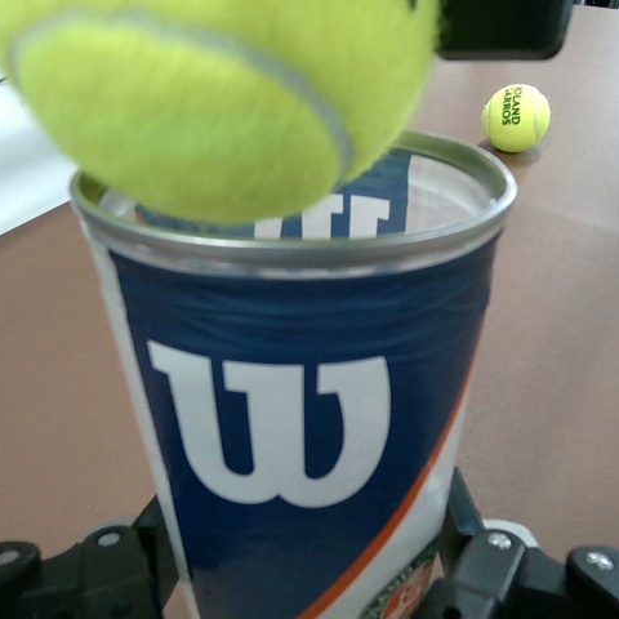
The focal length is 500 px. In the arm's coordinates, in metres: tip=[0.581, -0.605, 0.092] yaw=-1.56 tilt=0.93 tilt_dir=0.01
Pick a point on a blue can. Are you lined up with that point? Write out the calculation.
Blue can: at (299, 426)
Going straight down, the gripper lands at: (329, 599)
Gap right in the picture ≈ 0.003 m
Gap up in the picture ≈ -0.030 m (as if seen from straight overhead; perspective puts the point's pixel above the landing spot)
Picture right, in the arm's axes = (cos(yaw), sin(yaw)) = (cos(-1.56), sin(-1.56)) = (0.011, -1.000)
Picture up, in the arm's axes = (-sin(yaw), cos(yaw)) = (1.000, 0.011)
Move = gap right × picture right + gap up × picture up = 0.003 × (0.011, -1.000) + (-0.030) × (1.000, 0.011) = (-0.030, -0.003) m
New position = tip + move = (0.581, -0.605) + (-0.030, -0.003) = (0.551, -0.608) m
Length of the move = √((-0.030)² + (-0.003)²) = 0.030 m
Lined up (within 0.02 m)? 0.030 ≥ 0.02, so no
